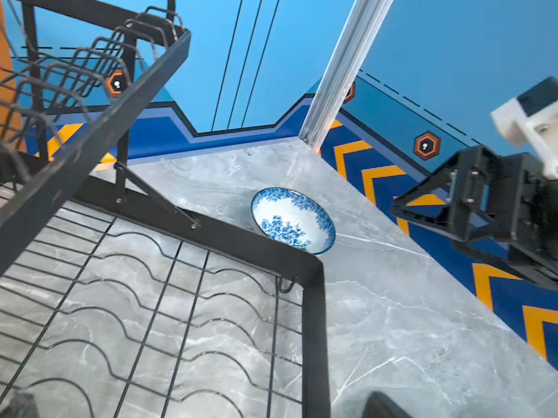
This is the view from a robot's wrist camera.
Prompt: Who's farther from the camera here, the surface at (x=142, y=369) or the surface at (x=134, y=213)?
Response: surface at (x=134, y=213)

Prompt: Depth reading at the surface at (x=223, y=123), in inches? No need to be exact. Leave out the unit.
Response: 25

Prompt: How far is the surface at (x=321, y=233) away from the surface at (x=223, y=123), in inches? No need to be exact. Leave out the unit.
Response: 11

